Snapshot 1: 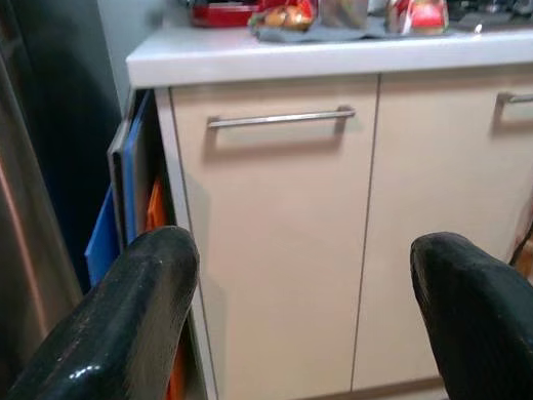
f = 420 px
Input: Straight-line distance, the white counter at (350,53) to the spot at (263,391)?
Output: approx 26.9in
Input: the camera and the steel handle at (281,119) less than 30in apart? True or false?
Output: true
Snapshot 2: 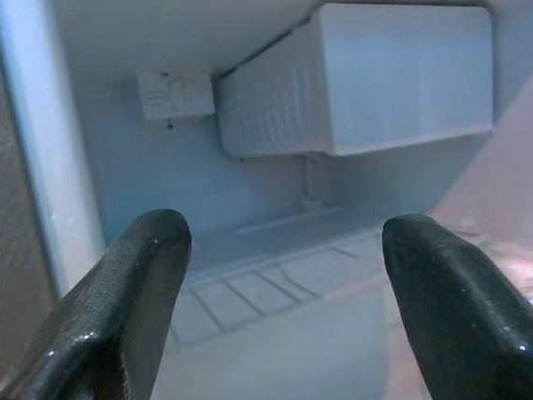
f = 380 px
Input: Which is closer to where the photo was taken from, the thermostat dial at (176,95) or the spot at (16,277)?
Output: The spot at (16,277) is the nearer one.
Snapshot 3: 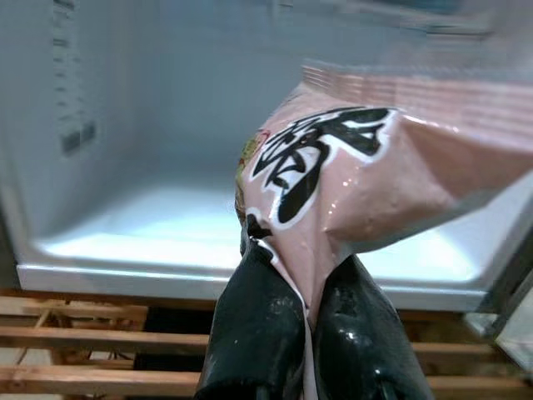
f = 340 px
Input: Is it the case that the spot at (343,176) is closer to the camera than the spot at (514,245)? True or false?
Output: true
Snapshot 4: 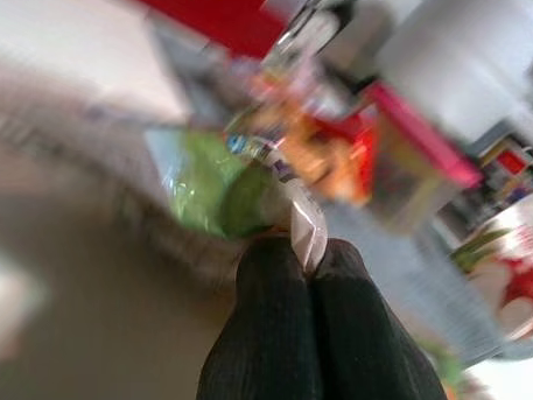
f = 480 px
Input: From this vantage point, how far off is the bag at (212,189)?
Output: Depth: 3.7in.
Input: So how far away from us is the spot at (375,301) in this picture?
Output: Roughly 2.7in.
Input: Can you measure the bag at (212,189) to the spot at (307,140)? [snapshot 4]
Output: roughly 6.4in
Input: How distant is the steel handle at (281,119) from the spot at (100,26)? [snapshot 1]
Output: Best guess: 24.2in.
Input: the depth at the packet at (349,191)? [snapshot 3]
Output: It's roughly 2.4in from the lens.
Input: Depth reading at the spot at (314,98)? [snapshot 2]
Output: Maybe 11.4in.
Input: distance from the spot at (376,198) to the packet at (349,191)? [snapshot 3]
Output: They're about 0.2in apart.
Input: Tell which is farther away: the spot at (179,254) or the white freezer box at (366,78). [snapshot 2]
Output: The white freezer box at (366,78), I'd say.
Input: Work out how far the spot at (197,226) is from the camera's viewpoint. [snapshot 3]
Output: It's 11.8in away.
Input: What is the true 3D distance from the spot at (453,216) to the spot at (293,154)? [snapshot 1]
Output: It's about 12.6in.
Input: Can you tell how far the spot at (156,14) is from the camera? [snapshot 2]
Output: Roughly 9.7in.
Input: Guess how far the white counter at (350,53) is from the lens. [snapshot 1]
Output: Somewhere near 21.9in.
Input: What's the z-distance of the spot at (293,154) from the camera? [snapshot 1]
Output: Approximately 24.5in.
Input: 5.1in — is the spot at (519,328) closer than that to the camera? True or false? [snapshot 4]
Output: false
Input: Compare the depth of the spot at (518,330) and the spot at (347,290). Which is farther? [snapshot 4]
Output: The spot at (518,330) is the more distant one.
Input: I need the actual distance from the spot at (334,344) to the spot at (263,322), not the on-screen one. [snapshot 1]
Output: About 6.6in.
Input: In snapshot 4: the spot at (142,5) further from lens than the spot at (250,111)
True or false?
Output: true
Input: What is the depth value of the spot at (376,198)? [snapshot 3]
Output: 2.4in or so.
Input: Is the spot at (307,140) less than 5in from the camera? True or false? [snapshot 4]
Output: false
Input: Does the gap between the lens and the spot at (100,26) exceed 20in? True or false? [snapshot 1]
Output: true
